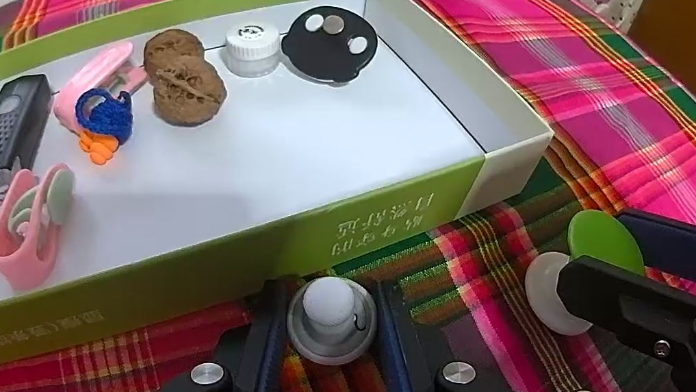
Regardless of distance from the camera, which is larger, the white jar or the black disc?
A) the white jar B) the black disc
B
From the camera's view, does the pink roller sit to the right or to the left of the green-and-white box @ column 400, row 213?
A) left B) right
A
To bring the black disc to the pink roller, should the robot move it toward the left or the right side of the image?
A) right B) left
B
